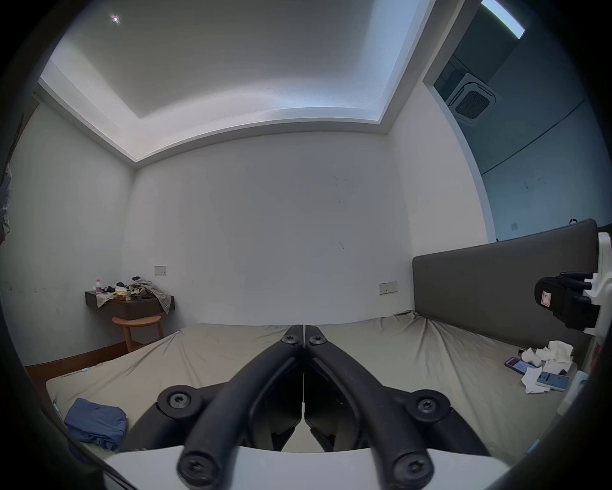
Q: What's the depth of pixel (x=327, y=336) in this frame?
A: 114 centimeters
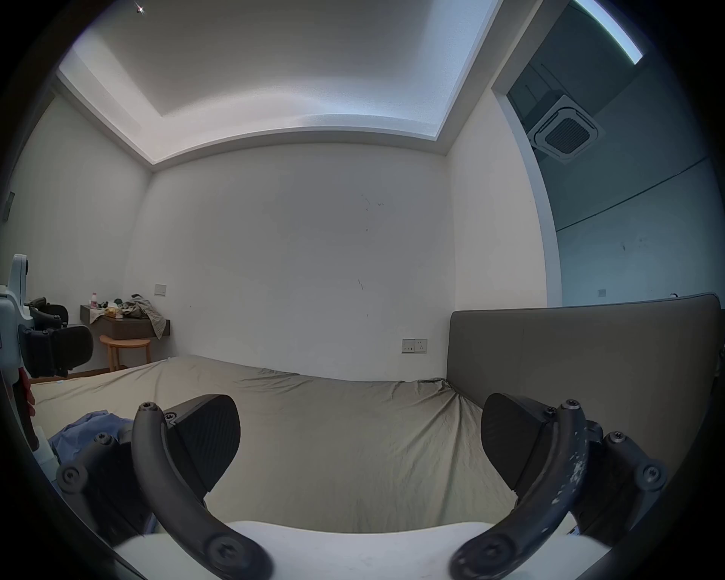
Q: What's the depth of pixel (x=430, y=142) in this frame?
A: 148 centimeters
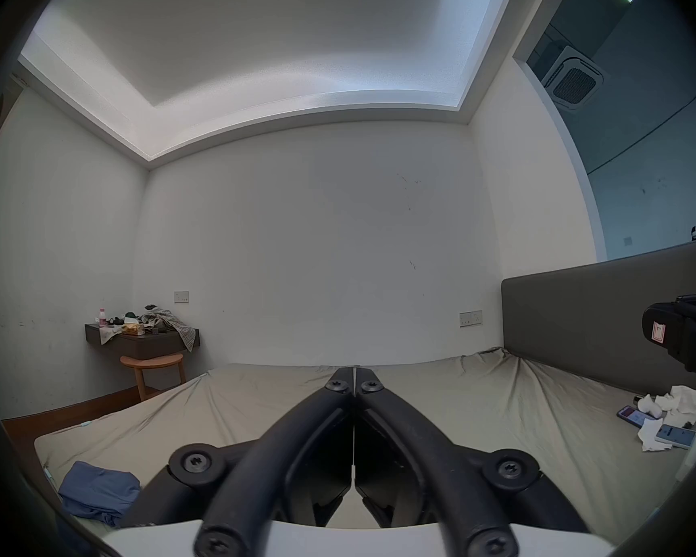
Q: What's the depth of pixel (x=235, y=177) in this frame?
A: 163 centimeters
